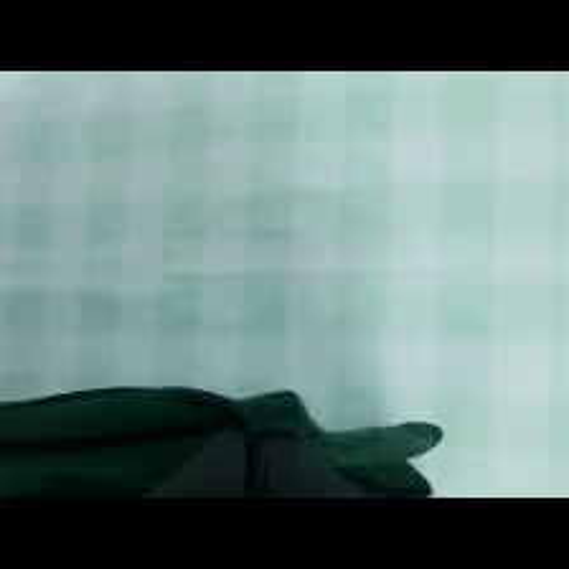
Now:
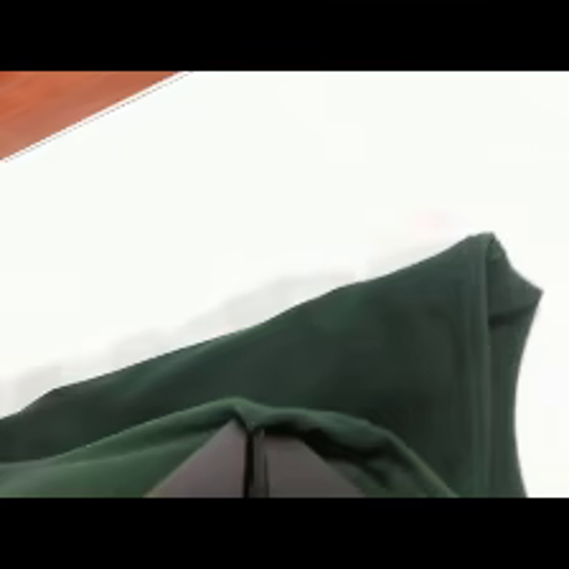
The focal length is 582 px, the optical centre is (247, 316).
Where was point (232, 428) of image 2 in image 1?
on the gripper
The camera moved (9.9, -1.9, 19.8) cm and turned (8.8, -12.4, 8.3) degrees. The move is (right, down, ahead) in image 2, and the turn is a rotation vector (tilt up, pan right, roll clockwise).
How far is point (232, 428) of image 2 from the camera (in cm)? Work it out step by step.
Same point in image 1: it moves with the camera, so can't triangulate
Estimated depth: about 17.9 cm
